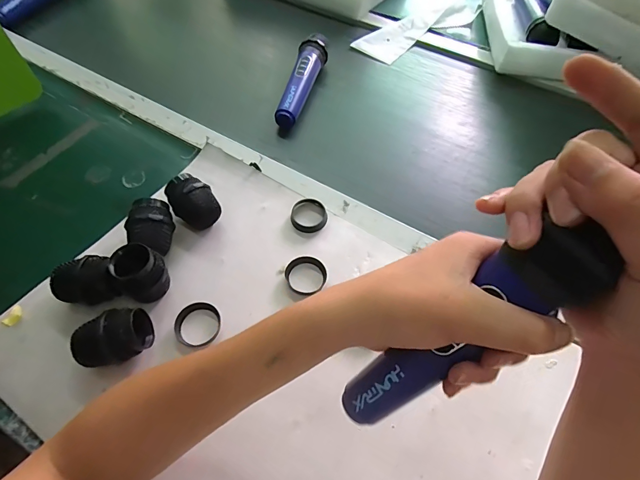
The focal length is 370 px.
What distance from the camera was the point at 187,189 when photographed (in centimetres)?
40.7

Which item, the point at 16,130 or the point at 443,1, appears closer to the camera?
the point at 16,130

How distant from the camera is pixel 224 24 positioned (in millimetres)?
921

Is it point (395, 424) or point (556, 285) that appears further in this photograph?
point (395, 424)

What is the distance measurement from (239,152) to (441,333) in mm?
398

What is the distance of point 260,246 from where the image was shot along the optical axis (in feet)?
1.396

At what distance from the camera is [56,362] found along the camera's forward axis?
345 mm

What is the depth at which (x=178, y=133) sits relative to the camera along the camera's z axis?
20.84 inches

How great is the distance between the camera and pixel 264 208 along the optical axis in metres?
0.451

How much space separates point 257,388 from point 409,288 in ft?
0.389

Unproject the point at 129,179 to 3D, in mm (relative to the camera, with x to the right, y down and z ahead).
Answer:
(-244, -77, 474)

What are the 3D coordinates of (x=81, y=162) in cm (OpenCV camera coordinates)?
(-31.7, -10.3, 49.2)

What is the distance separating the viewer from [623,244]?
151 mm

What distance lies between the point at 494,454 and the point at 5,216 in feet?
1.905

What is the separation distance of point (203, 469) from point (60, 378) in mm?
159

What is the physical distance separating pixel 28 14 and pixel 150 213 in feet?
2.032

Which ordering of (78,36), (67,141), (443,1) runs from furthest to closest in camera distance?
1. (443,1)
2. (78,36)
3. (67,141)

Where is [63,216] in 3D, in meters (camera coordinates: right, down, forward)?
(-0.310, -0.028, 0.448)

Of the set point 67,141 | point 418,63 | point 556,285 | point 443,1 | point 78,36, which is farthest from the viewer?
point 443,1

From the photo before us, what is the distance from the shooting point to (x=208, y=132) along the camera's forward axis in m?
0.530

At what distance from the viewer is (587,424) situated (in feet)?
0.644

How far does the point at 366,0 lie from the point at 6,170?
666mm
